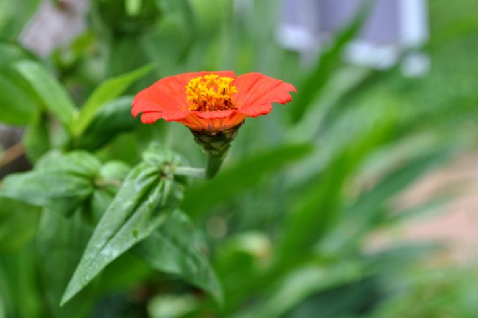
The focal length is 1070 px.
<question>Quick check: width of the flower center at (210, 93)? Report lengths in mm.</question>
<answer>~17 mm.</answer>
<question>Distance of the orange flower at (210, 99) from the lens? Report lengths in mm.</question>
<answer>~368 mm.</answer>
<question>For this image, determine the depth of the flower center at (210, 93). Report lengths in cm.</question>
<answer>~36.7 cm.</answer>
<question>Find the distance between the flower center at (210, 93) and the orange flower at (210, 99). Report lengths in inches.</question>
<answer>~0.1 in.</answer>
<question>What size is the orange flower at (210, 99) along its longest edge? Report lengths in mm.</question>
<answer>~53 mm.</answer>
